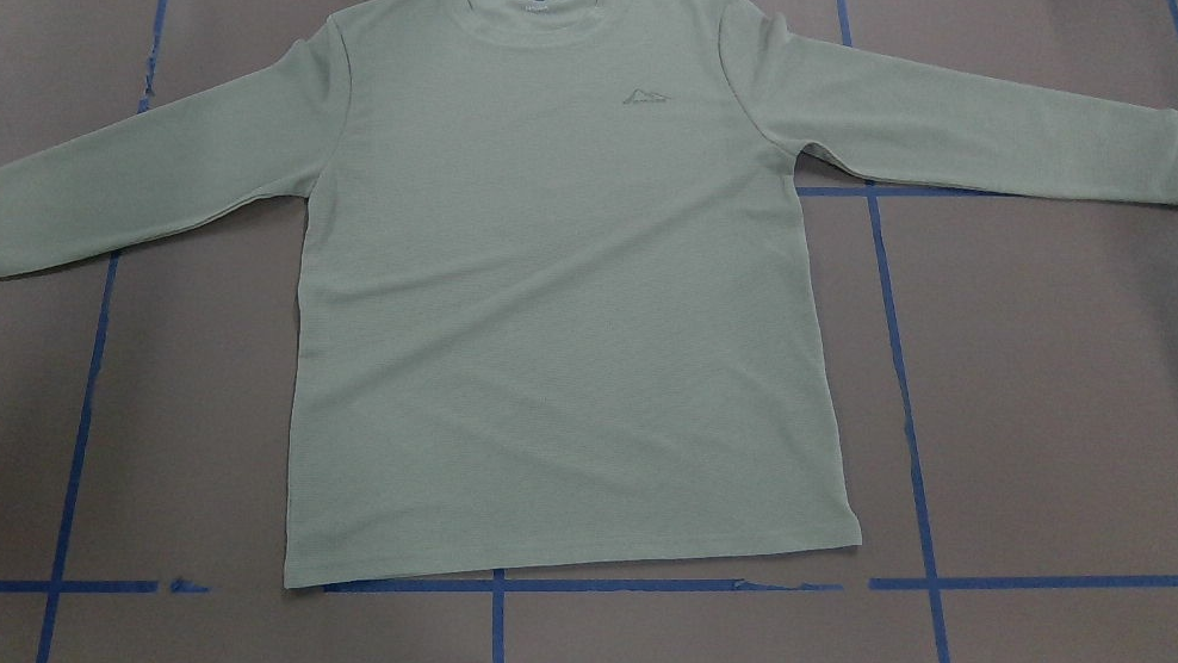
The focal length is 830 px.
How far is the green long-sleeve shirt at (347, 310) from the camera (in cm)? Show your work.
Edges: (322, 36), (372, 584)
Real size ~ 59.8 cm
Apparent size = sqrt((372 - 322)**2 + (584 - 36)**2) = 550 px
Depth = focal length * real size / apparent size = 830 * 59.8 / 550 = 90.2 cm
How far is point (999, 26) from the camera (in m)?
0.981
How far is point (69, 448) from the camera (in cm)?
79.5
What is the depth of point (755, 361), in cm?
82.9
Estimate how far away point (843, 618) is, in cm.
75.3
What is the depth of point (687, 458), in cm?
79.6
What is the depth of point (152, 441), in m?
0.797
